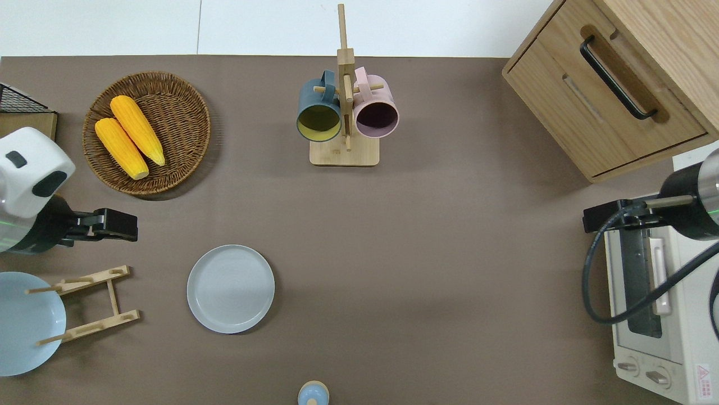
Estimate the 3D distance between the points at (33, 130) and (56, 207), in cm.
8.6
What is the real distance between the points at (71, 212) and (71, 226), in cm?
1.7
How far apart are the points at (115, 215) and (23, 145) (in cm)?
12.6
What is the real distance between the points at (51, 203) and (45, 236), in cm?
3.5
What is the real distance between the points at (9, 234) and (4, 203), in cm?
3.7
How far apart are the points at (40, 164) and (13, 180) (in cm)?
2.4
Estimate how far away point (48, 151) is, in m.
0.37
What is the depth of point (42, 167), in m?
0.36
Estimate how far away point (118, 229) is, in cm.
46.9
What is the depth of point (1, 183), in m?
0.34
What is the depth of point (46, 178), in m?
0.37
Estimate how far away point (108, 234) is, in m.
0.48
